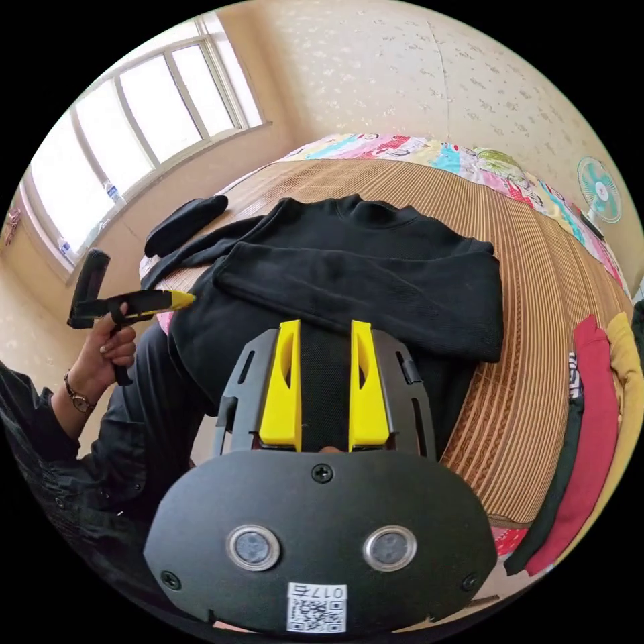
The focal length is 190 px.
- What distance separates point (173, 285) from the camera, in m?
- 0.380 meters
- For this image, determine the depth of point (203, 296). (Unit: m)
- 0.295 meters
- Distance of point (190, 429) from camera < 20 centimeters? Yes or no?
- no
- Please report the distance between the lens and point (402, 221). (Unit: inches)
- 11.3 inches
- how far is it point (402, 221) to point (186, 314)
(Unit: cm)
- 42.0 centimeters
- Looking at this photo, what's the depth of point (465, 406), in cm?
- 15.5 centimeters
